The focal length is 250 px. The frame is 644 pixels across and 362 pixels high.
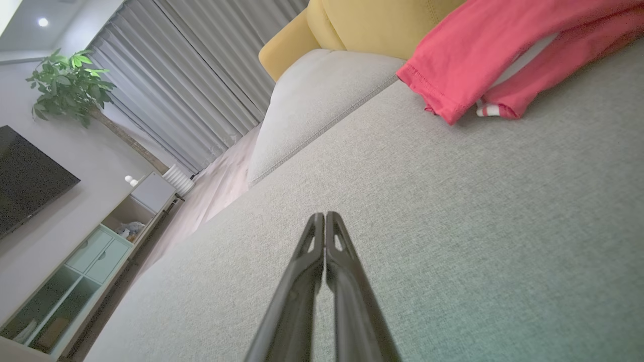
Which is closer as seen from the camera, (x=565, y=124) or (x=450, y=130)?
(x=565, y=124)

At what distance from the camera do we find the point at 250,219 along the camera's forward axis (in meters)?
0.352

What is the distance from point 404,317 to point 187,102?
4.074 metres

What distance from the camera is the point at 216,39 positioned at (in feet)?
10.113

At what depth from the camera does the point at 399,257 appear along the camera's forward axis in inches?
6.84

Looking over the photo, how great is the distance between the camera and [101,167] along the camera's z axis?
2.631 metres

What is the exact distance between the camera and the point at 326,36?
1.633 metres

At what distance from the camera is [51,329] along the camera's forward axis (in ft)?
4.850

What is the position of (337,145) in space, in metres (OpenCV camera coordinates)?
(0.021, -0.079, 0.351)

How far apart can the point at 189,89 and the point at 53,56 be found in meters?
1.374

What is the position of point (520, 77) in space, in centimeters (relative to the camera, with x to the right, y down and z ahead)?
(16.2, -10.2, 19.7)

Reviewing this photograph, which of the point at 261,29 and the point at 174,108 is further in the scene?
the point at 174,108

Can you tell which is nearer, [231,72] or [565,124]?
[565,124]

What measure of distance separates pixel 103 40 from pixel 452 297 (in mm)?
4446

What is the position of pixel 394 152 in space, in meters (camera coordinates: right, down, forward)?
(0.073, -0.050, 0.252)

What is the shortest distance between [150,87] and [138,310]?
3.909 meters

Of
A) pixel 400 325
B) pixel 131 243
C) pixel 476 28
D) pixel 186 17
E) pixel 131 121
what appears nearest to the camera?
pixel 400 325

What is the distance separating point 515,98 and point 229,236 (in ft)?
1.168

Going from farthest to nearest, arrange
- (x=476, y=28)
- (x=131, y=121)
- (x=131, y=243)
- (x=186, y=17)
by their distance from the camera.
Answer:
(x=131, y=121), (x=186, y=17), (x=131, y=243), (x=476, y=28)

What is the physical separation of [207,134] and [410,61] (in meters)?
3.960

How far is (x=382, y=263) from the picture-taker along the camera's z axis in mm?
179

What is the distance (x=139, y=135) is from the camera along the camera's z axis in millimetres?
3407

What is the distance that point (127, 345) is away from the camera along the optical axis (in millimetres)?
337
